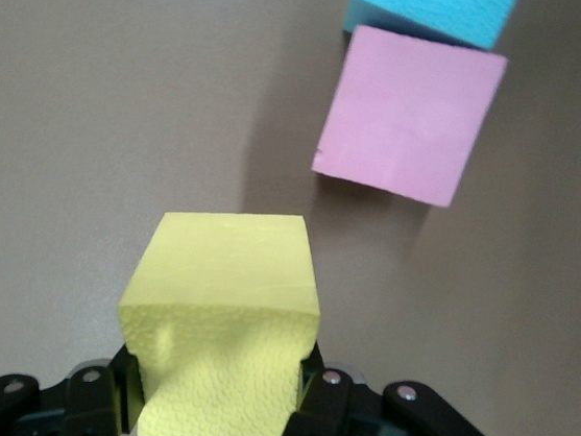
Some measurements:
Operator: What's the camera's distance to the yellow block at (218, 310)?
Robot: Approximately 116 millimetres
Operator: Can you estimate how wide the pink block at (412, 99) actually is?
Robot: Approximately 59 millimetres
Operator: how far apart the pink block at (412, 99) and the yellow block at (218, 310)
Robot: Approximately 115 millimetres
